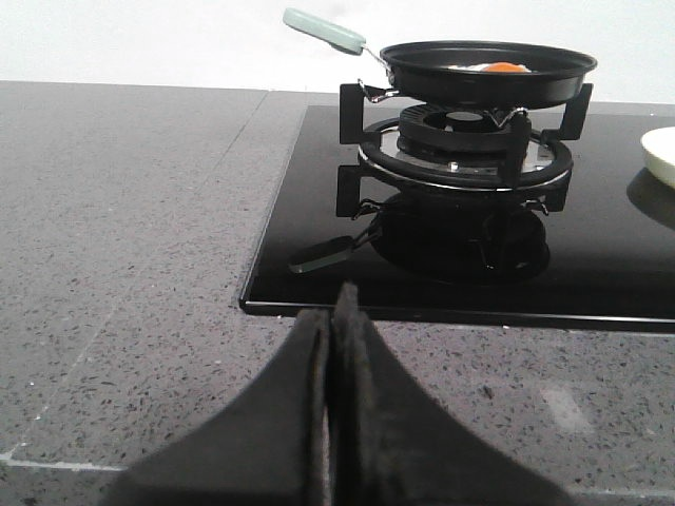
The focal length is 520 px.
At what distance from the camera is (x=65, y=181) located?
391 millimetres

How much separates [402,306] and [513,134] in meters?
0.169

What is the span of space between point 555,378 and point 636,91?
619 millimetres

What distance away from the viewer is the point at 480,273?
0.919ft

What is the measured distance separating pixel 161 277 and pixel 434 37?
52.9 centimetres

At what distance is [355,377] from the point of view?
0.090 m

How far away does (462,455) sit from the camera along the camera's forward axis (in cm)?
6.5

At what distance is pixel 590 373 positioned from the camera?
0.715ft

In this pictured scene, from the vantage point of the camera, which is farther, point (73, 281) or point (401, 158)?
point (401, 158)

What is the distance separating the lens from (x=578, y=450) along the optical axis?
0.598 ft

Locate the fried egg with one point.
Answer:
[495,69]

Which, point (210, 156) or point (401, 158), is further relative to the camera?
point (210, 156)

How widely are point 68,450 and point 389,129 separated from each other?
1.243 ft

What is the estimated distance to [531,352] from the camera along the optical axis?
0.228 m

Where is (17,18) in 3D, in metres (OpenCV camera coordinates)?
(-0.413, -0.272, 0.669)

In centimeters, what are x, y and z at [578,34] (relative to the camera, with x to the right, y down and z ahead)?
(30.5, -24.8, 66.2)

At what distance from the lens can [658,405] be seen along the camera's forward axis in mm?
203
